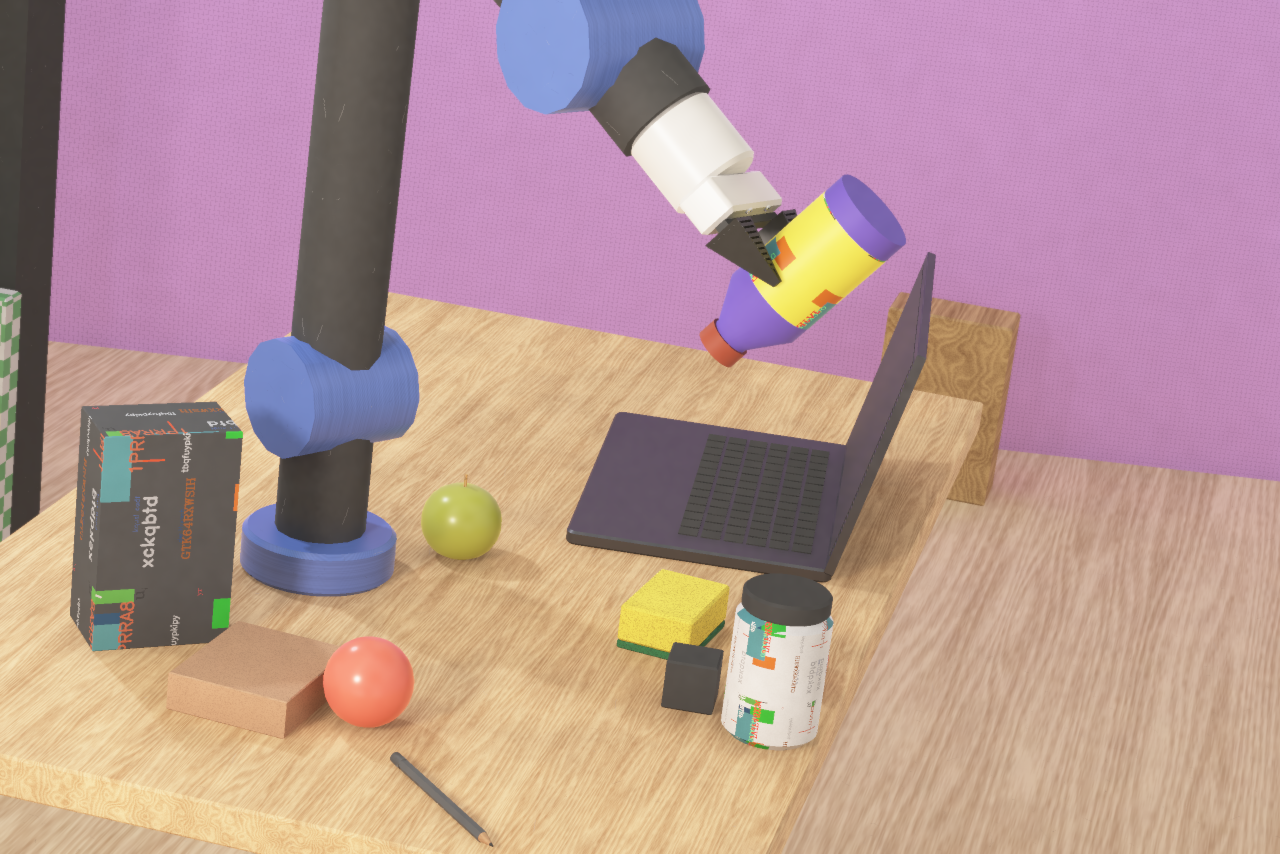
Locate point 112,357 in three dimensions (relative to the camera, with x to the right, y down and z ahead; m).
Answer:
(-0.978, -0.129, 5.341)

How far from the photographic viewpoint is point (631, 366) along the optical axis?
9.302 ft

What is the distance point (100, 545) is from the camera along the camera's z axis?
6.669 ft

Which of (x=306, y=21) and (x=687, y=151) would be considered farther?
(x=306, y=21)

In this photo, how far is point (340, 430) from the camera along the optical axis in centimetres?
216.8

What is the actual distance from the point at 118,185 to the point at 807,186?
126.5 centimetres

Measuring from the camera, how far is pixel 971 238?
5.301 m

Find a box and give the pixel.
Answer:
(155, 524)

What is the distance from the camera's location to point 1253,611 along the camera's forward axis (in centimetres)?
478.7

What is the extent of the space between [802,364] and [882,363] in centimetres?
279.7

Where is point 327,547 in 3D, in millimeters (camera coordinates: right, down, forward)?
(-239, 92, 2204)

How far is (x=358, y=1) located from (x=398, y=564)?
466 millimetres

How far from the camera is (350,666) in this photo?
1963 mm

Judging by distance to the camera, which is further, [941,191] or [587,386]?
[941,191]

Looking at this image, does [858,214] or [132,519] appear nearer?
[858,214]

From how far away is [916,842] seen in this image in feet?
12.590

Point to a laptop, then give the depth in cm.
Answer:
(749, 477), 253.0 cm

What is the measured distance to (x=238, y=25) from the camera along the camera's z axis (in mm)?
5191

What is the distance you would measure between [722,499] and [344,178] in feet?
1.704
